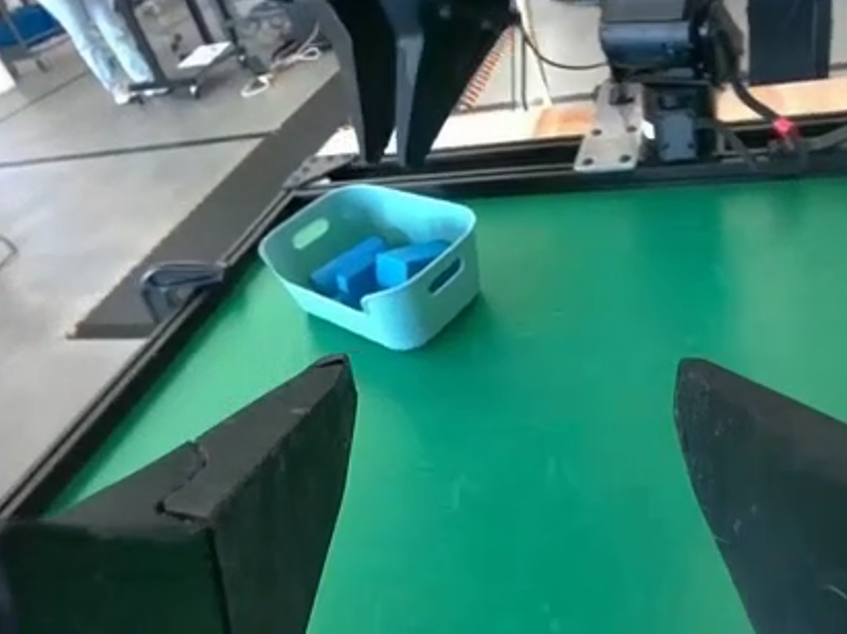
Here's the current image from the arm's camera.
Q1. In the approach direction, what's the distance between the fingertips and the blue block @ 393,263? Measure in m. Leave out the unit.
A1. 0.356

Q2. left or right for the blue block @ 393,263
A2. left

